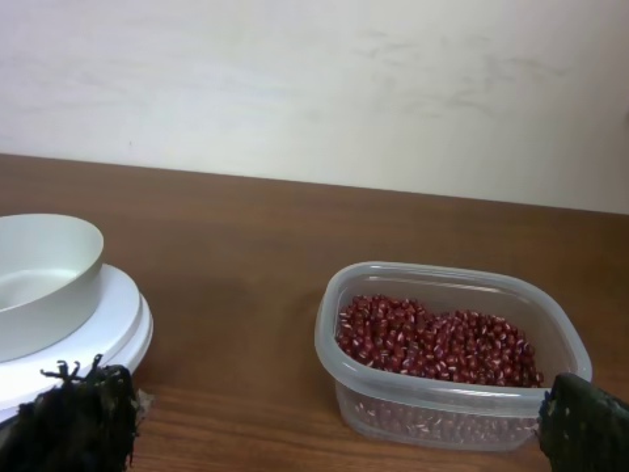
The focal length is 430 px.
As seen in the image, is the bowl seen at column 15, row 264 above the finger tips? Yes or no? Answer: Yes.
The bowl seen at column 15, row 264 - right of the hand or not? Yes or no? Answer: no
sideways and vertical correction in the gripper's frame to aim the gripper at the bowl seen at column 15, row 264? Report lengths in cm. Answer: Go 24.7 centimeters to the left and 7.8 centimeters down.
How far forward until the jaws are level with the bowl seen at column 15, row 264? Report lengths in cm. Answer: That'd be 20.3 centimeters.
